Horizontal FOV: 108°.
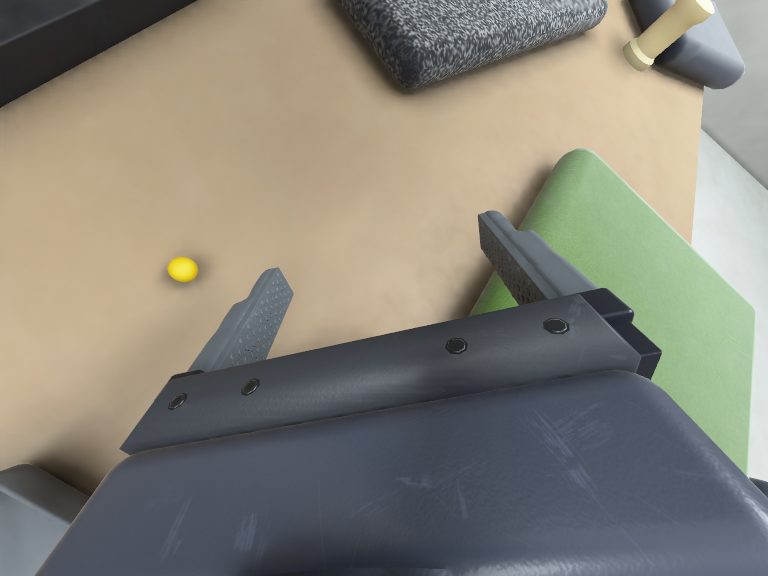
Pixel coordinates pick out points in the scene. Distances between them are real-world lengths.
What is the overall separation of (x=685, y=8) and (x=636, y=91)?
5.05 inches

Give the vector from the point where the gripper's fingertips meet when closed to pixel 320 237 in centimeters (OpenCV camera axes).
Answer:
(-6.0, -3.3, 12.4)

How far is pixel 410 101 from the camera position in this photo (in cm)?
36.6

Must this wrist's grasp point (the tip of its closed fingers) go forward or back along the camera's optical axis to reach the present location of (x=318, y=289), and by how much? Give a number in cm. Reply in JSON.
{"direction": "forward", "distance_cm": 11.0}

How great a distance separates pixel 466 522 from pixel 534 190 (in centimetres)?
45.0

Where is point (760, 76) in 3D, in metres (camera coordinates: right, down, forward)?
(2.919, -1.640, 2.162)

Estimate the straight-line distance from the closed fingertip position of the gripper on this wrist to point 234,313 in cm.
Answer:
7.6

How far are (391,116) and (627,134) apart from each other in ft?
1.586

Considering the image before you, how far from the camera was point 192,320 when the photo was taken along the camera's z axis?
0.744 ft

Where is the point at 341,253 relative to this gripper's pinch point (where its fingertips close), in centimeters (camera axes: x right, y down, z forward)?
(-4.0, -1.8, 12.7)

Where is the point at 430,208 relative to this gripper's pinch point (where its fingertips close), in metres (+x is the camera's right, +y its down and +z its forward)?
(0.059, -0.078, 0.177)

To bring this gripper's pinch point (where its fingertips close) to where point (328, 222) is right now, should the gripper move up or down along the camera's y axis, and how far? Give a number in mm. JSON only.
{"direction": "up", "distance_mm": 50}

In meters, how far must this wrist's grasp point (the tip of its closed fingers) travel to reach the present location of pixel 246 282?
0.150

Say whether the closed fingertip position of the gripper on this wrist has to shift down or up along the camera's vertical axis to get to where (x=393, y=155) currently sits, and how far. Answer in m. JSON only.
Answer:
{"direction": "up", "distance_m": 0.142}

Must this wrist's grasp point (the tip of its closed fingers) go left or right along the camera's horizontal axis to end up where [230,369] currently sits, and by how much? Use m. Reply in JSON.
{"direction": "left", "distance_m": 0.038}

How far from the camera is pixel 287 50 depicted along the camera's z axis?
0.325 metres

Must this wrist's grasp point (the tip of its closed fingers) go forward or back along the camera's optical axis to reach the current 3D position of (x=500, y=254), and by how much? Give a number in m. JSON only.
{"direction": "back", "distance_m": 0.038}

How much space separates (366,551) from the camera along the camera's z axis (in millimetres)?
37

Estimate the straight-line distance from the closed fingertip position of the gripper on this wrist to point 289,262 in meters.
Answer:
0.138

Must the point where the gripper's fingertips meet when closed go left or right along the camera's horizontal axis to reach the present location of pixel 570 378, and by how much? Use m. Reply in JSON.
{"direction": "right", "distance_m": 0.036}
